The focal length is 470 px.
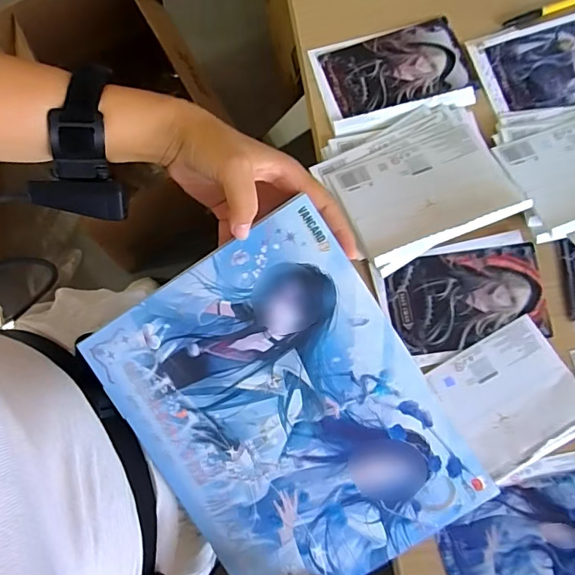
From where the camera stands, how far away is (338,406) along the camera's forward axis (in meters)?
0.33

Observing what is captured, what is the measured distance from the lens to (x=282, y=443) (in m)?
0.32

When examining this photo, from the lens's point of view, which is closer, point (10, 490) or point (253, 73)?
point (10, 490)

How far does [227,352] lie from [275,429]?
61 millimetres

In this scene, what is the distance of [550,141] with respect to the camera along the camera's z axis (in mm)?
615

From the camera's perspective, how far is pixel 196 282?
31.3 cm

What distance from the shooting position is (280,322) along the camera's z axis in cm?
31.9

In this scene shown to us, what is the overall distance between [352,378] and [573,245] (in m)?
0.41

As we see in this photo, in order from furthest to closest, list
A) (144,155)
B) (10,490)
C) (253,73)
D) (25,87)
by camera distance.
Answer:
(253,73)
(144,155)
(25,87)
(10,490)

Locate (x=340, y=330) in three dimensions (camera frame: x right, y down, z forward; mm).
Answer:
(31, 29, 322)

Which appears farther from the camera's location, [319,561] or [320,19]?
[320,19]

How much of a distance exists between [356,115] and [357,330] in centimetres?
36.9

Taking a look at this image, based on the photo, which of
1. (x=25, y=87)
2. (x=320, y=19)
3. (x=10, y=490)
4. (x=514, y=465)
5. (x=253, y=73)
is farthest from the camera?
(x=253, y=73)

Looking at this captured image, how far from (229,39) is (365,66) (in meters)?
1.01

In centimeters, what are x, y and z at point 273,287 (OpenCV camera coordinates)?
(-1.2, 0.0, 31.7)

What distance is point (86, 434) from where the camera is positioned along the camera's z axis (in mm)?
271

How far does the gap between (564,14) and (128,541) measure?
770 mm

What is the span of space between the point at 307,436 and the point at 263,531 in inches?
2.95

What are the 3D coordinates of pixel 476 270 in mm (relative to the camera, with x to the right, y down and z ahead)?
(207, -20, 583)

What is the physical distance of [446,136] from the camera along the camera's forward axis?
59.6cm

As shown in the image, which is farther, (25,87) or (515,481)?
(515,481)

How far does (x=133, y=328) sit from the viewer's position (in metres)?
0.32

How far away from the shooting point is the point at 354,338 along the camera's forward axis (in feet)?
1.06
